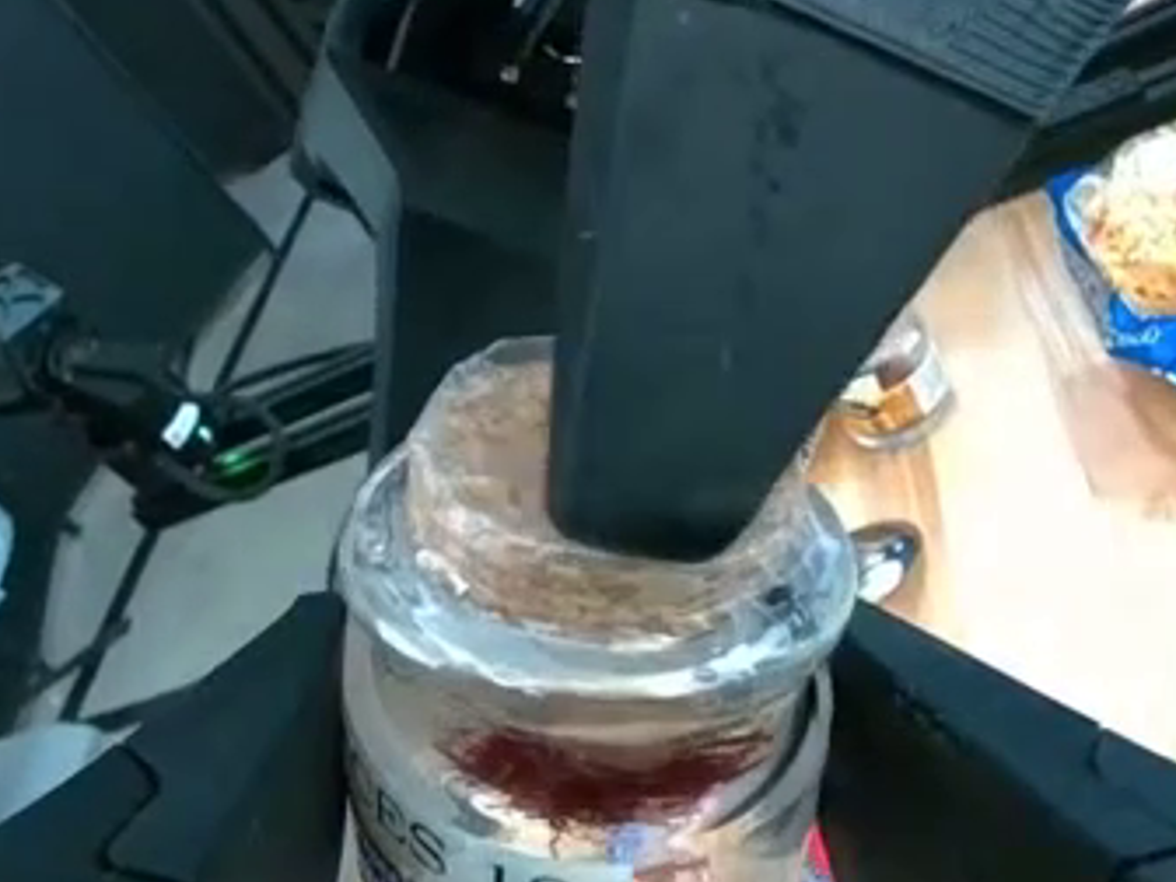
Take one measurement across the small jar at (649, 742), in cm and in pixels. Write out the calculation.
Physical size ≈ 3.7 cm
Edge pixels: (343, 688), (818, 773)
Size in the image = sqrt((818 - 343)^2 + (773 - 688)^2) = 483 px
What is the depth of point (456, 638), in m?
0.077
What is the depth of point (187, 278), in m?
3.379
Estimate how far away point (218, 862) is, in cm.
6.4
